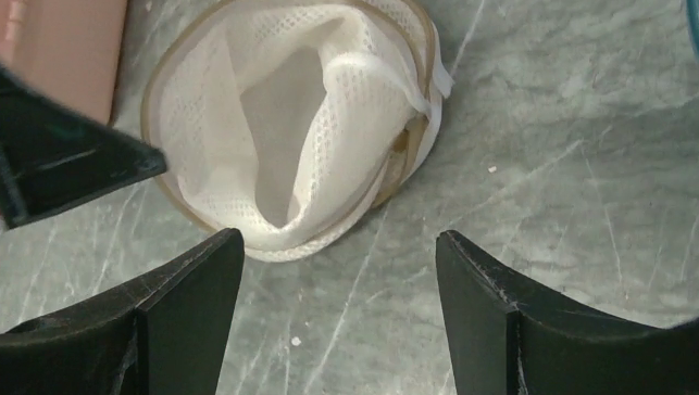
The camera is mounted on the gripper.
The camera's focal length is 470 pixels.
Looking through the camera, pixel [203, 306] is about 113 millimetres away.
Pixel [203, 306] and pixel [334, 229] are 161 millimetres apart.
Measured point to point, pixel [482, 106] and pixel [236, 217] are 149 millimetres apart.
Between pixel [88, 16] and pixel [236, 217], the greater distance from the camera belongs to pixel [88, 16].
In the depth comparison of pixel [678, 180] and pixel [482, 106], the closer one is pixel [678, 180].
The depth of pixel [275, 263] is 340 millimetres.
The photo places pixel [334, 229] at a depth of 271 millimetres.
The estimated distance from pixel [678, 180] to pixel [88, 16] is 526 millimetres.
